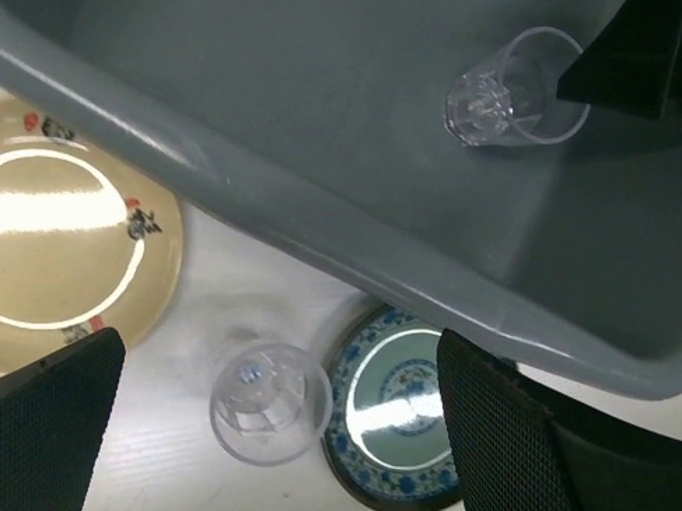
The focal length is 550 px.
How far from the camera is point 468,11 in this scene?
0.378 metres

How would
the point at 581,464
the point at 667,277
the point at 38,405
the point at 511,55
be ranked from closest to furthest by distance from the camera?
the point at 581,464 → the point at 38,405 → the point at 667,277 → the point at 511,55

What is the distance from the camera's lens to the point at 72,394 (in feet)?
0.360

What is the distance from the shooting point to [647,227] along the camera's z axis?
325mm

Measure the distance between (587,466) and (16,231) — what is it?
29.9 cm

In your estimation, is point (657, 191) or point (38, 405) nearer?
point (38, 405)

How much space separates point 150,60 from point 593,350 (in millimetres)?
271

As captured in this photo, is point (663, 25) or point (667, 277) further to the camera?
point (667, 277)

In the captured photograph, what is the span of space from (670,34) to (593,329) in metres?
0.155

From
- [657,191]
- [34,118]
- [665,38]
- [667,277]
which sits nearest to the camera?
[665,38]

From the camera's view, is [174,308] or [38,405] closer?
[38,405]

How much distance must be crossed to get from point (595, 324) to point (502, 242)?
0.094 meters

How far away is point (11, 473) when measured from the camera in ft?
0.283

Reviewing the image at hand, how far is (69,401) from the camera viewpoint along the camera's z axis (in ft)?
0.355

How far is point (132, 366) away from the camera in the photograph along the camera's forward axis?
31.3cm

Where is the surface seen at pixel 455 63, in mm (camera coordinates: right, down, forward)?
(75, -127, 376)

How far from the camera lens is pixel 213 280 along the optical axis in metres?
0.327

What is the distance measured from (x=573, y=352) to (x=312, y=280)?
161 mm

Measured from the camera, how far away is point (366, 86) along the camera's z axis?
35.3 centimetres

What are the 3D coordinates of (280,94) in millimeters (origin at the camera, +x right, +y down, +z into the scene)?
(-37, -97, 333)

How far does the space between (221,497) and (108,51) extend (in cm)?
27.3

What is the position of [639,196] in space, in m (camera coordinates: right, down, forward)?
(0.176, -0.035, 0.341)

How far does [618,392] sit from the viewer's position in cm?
26.3
